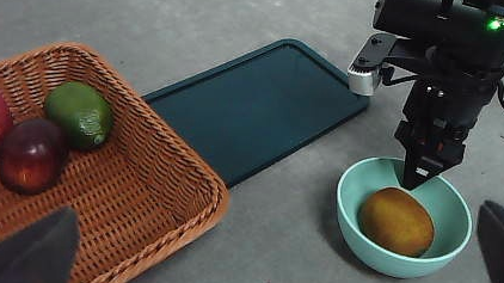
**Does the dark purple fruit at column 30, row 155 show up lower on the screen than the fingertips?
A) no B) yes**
A

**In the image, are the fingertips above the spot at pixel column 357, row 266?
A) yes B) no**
A

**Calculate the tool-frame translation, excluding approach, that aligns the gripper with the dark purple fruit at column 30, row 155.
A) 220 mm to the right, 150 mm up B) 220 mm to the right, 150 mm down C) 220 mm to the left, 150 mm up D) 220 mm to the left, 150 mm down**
D

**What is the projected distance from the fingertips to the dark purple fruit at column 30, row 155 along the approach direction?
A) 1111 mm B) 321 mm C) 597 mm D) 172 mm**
B

